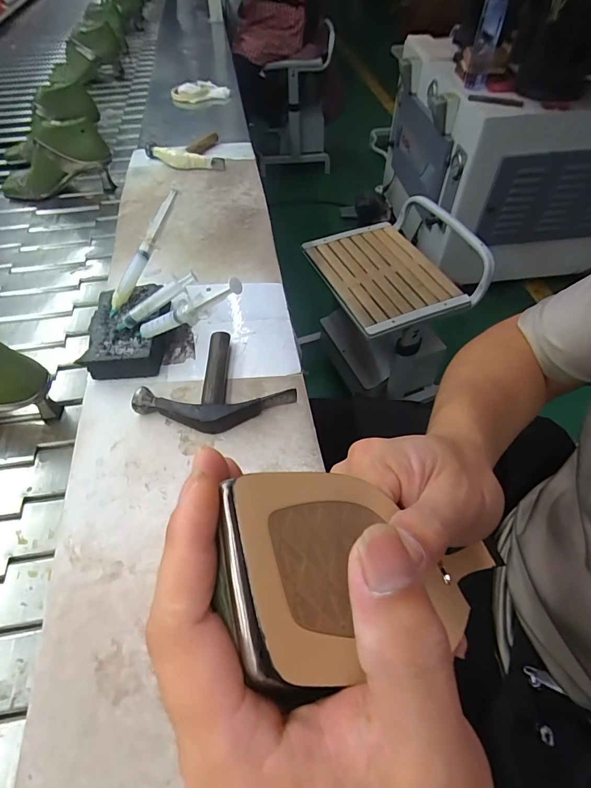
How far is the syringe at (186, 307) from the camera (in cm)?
41.6
